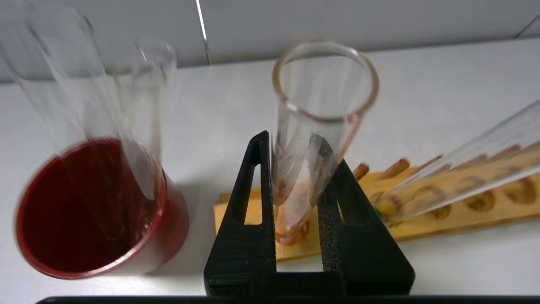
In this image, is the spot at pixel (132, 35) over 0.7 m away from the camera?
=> no
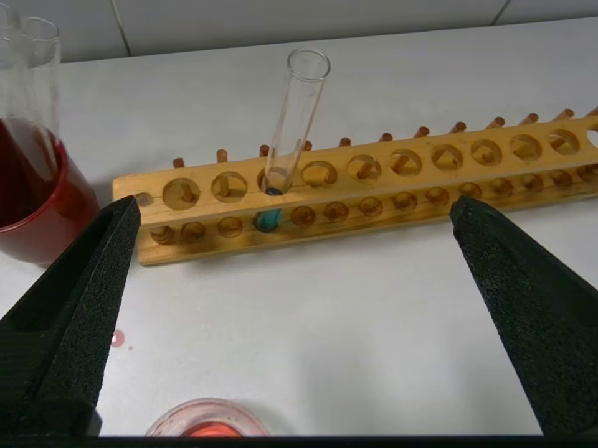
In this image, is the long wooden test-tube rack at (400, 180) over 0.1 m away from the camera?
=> yes
